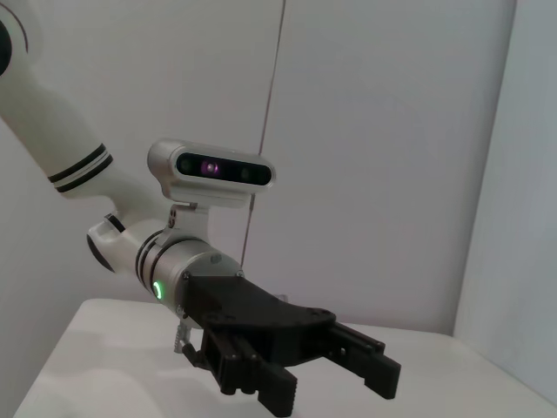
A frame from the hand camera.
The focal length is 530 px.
1. i need the depth for point 320,184
I need it in centimetres.
76.6 centimetres from the camera.
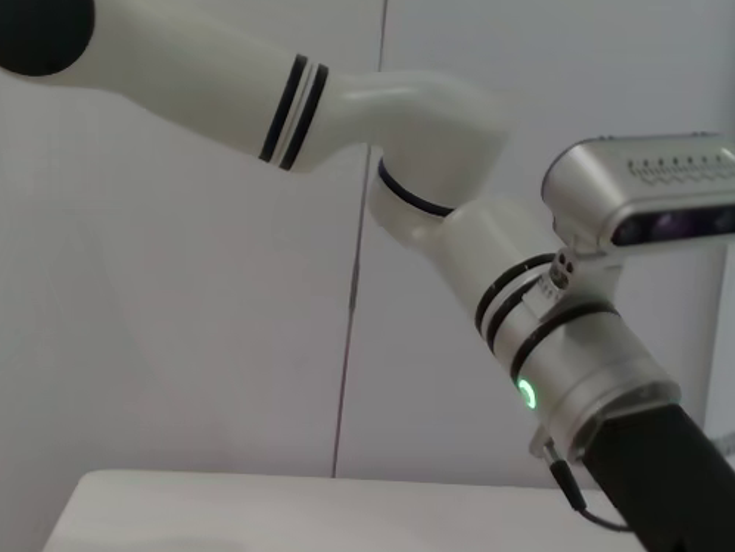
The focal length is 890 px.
2. i need the depth for point 452,493
I need it in centimetres.
78.4 centimetres from the camera.
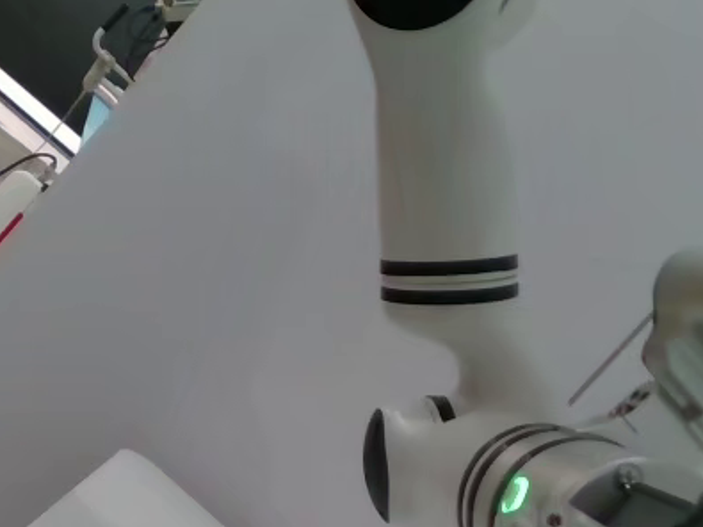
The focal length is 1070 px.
3. i need the depth for point 73,205
I need it in centimetres.
71.0 centimetres from the camera.
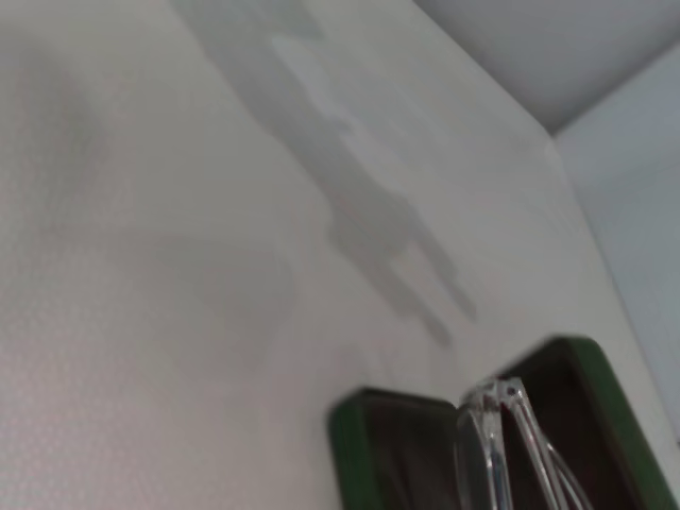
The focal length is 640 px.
4. i need the depth for point 645,268
I need it in centimetres.
54.5 centimetres from the camera.
